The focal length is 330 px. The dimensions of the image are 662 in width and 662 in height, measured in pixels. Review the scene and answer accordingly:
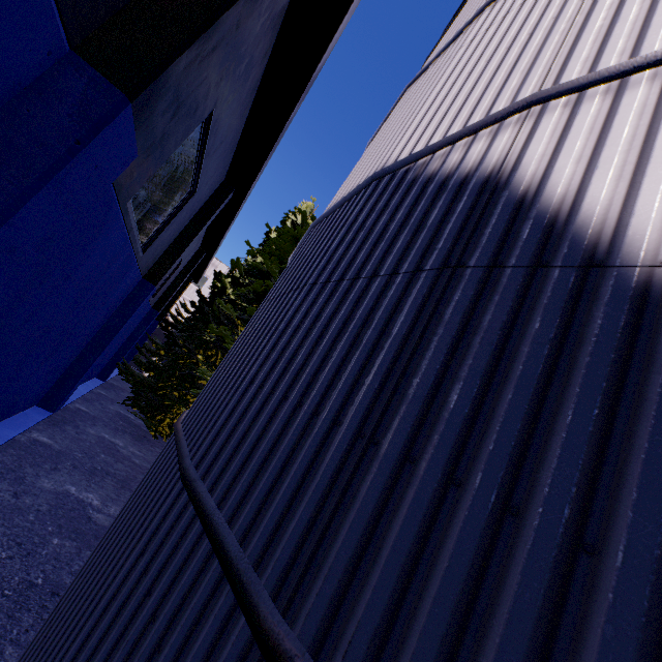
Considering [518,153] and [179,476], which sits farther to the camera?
[179,476]

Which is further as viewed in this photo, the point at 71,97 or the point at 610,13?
the point at 71,97

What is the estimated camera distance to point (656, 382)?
98 cm

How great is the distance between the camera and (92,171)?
3.06 m

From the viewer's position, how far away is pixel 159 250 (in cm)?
1116

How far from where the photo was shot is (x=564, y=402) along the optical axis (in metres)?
1.08

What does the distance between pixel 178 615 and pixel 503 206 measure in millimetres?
2622

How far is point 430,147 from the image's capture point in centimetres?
271

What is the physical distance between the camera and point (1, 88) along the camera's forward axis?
2.37 metres

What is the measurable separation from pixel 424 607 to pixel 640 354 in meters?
1.03

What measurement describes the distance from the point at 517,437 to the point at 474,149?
79.4 inches

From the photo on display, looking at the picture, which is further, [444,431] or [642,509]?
[444,431]

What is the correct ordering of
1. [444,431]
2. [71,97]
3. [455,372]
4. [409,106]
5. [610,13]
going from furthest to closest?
[409,106]
[71,97]
[610,13]
[455,372]
[444,431]

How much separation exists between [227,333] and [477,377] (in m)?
13.8

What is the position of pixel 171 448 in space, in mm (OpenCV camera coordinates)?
(-1600, 1176, 3314)

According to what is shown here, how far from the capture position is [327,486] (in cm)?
143

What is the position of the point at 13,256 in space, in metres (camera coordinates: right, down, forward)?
(-2.74, -0.65, 2.86)

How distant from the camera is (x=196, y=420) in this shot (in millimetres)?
3184

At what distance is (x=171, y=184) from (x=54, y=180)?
5.93 m

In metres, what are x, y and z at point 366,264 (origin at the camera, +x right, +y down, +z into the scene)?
(0.26, -0.48, 2.38)

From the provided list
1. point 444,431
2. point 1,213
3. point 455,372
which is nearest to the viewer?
point 444,431

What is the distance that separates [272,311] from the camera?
134 inches

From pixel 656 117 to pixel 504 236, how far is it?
0.81 metres
